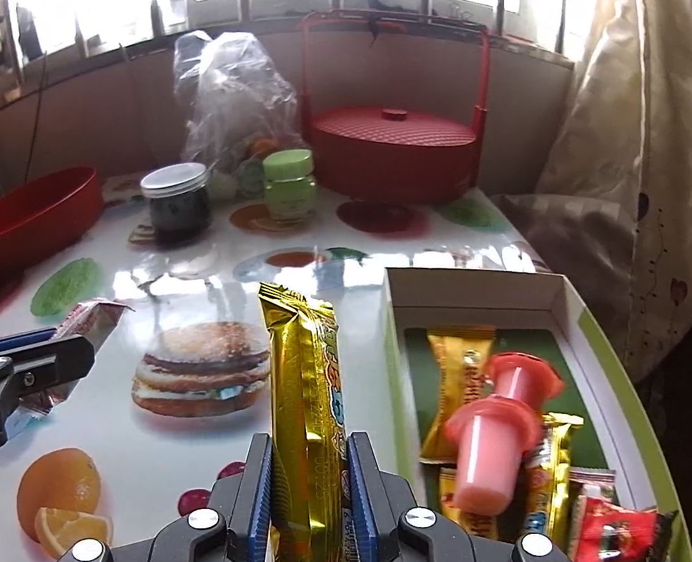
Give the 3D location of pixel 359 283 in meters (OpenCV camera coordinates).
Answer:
(0.011, 0.002, 0.307)

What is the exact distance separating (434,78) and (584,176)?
31.7 cm

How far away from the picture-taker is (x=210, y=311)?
274 mm

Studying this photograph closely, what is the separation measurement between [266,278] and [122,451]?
17.5 centimetres

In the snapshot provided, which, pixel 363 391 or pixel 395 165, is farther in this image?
pixel 395 165

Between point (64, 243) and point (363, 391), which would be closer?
point (363, 391)

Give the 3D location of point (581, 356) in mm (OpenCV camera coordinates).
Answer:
(170, 46, 235)

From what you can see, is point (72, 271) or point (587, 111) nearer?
point (72, 271)

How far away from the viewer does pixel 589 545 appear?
4.60 inches

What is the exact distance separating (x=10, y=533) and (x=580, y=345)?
0.393 metres

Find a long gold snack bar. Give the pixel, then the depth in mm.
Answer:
(305, 420), 105 mm

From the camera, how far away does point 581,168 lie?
0.588 m

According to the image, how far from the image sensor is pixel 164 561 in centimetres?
5.2

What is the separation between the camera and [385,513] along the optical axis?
2.89 inches

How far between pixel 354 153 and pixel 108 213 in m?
0.316

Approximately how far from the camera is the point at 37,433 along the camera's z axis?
0.576 feet

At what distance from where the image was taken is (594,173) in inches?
22.88

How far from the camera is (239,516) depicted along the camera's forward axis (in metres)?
0.070
